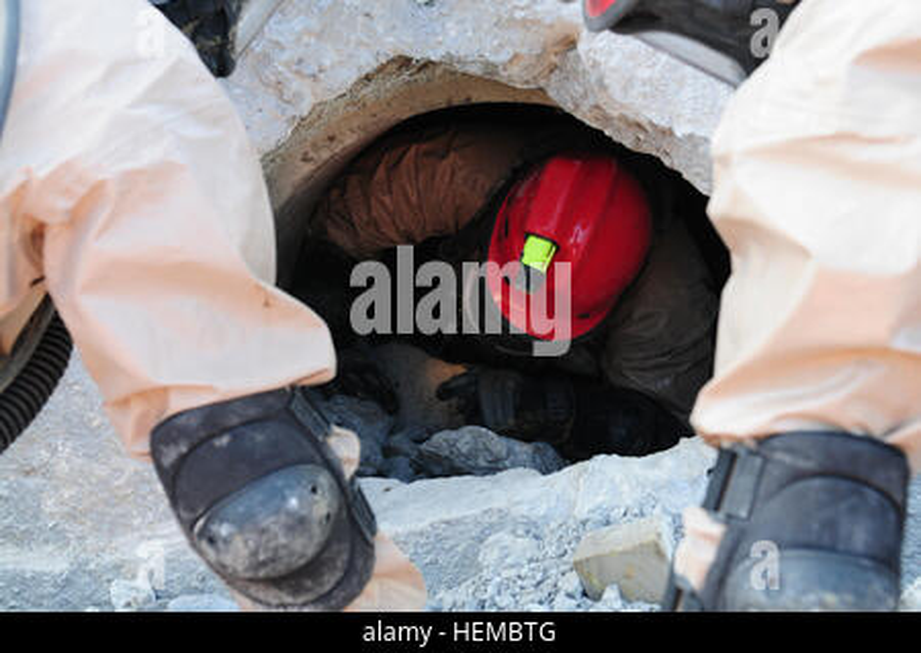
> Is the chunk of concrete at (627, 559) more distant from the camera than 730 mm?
yep
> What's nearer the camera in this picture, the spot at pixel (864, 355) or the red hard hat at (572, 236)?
The spot at pixel (864, 355) is nearer the lens.
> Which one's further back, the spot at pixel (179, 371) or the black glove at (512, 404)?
Looks like the black glove at (512, 404).
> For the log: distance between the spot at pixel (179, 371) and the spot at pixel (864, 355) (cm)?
Estimated: 53.6 cm.
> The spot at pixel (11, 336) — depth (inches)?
Roughly 50.2 in from the viewpoint.
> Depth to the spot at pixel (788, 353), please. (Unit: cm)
Looks like 112.9 cm.
